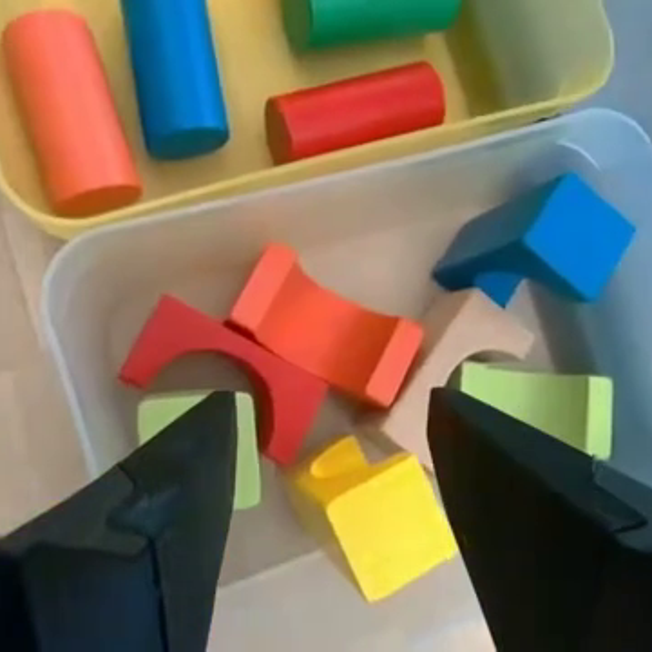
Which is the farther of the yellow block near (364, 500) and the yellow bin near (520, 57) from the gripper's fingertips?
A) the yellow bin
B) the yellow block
A

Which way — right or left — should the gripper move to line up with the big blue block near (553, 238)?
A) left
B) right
B

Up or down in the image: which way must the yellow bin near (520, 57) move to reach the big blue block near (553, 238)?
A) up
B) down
B

